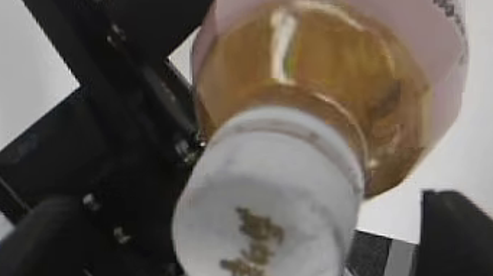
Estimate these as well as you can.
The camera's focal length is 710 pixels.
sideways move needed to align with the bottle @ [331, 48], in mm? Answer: My estimate is 17 millimetres to the right.
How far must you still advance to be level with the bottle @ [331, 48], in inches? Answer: Around 1.5 inches forward.
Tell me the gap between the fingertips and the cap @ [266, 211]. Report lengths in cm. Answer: Approximately 0.7 centimetres.
